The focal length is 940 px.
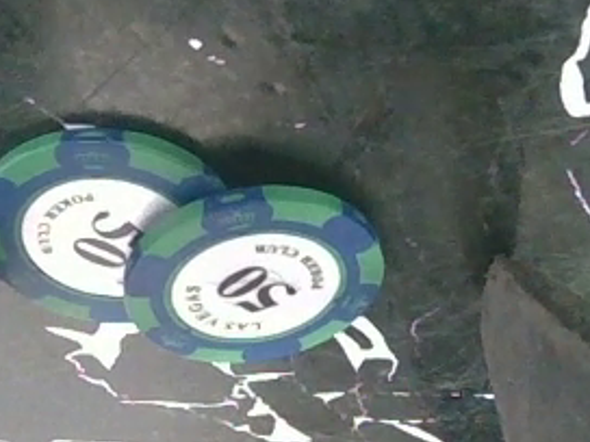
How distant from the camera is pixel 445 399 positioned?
0.582 feet

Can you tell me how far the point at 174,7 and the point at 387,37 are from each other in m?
0.027

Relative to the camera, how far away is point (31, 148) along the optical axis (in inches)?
5.02

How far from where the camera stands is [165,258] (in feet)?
0.442

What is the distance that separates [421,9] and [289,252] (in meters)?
0.041

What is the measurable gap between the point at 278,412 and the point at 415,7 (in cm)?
9.2

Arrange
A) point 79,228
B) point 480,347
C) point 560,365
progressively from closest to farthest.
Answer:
point 560,365 < point 79,228 < point 480,347

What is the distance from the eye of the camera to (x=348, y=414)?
0.181 m

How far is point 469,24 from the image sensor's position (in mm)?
116

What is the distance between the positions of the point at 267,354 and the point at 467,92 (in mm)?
56

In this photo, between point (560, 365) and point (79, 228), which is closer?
point (560, 365)

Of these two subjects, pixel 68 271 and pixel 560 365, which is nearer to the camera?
pixel 560 365

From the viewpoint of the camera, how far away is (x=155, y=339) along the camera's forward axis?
0.147 metres

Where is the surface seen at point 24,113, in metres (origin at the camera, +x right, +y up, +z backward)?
(-0.037, 0.015, -0.125)

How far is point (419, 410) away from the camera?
0.590 ft

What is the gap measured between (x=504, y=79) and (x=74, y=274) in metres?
0.069

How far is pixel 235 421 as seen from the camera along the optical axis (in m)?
0.182

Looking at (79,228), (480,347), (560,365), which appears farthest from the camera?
(480,347)

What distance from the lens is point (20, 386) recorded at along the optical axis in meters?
0.172

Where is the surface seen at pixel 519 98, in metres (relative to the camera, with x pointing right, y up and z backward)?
(0.030, 0.016, -0.125)

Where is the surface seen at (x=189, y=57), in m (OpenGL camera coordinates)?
(-0.014, 0.021, -0.119)

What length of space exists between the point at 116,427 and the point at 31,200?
0.219ft
